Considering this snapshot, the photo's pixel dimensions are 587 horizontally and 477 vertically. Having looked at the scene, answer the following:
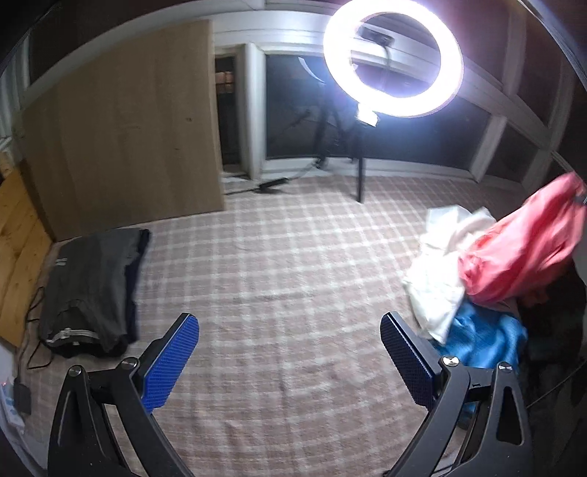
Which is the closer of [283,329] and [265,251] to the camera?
[283,329]

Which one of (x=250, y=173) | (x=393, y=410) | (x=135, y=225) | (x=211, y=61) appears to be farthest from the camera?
(x=250, y=173)

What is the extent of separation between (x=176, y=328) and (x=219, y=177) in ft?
1.28

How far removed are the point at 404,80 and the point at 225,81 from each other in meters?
0.37

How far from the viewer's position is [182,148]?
0.37 m

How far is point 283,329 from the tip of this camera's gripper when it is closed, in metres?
0.19

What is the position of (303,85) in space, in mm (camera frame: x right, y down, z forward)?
(31, -375, 424)

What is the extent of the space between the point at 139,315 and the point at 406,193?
648 mm

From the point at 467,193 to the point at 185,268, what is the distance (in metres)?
0.85

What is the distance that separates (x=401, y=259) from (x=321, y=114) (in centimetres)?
38.8

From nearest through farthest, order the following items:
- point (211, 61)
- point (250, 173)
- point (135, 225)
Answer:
point (211, 61), point (135, 225), point (250, 173)

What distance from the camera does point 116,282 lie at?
27.2 centimetres

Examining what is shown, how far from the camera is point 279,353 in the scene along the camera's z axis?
278mm

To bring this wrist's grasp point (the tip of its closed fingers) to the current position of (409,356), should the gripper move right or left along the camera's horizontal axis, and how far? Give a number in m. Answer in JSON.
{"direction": "right", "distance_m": 0.048}

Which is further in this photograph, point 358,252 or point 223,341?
point 358,252

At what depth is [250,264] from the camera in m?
0.37

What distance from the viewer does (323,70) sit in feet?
1.29

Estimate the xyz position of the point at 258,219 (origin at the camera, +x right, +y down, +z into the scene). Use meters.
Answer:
(-0.063, -0.055, 0.440)

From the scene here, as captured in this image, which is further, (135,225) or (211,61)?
(135,225)

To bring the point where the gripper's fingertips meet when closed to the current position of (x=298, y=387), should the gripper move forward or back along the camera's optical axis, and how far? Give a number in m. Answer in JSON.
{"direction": "forward", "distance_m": 0.118}

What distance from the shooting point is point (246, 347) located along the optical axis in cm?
28.1

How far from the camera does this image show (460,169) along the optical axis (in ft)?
2.20

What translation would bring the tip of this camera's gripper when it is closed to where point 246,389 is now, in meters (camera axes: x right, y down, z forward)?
(-0.056, 0.147, 0.112)

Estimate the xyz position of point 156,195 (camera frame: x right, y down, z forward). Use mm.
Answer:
(-286, -112, 413)

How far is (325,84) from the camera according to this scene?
0.42m

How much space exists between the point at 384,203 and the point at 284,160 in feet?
0.92

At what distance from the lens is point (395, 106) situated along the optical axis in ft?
1.12
